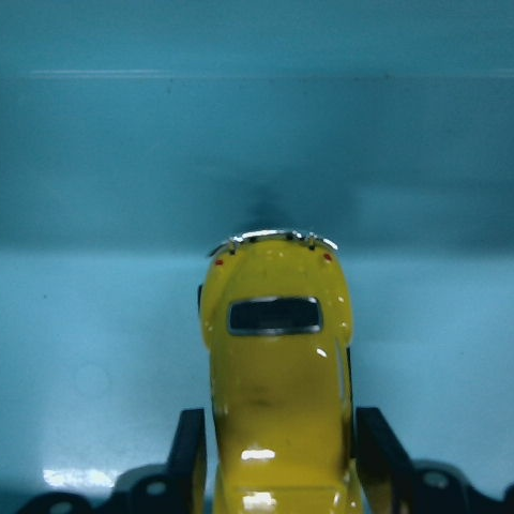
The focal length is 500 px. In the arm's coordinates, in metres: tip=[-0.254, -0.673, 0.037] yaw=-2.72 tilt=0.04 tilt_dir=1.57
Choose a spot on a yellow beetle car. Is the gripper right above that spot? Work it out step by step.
Yellow beetle car: at (273, 300)
Going straight down, the gripper lands at: (280, 439)
Error right in the picture: about -0.002 m
Error up in the picture: about 0.049 m
Picture right, in the arm's axes = (cos(yaw), sin(yaw)) = (cos(-2.72), sin(-2.72)) = (-0.912, -0.409)
Picture up, in the arm's axes = (-sin(yaw), cos(yaw)) = (0.409, -0.912)
Move = error right * picture right + error up * picture up = -0.002 * (-0.912, -0.409) + 0.049 * (0.409, -0.912) = (0.022, -0.044) m
Target = tip + move = (-0.254, -0.673) + (0.022, -0.044) = (-0.232, -0.717) m
Length of the move = sqrt(0.022^2 + (-0.044)^2) = 0.049 m
Lined up (within 0.02 m)? 0.049 >= 0.02, so no
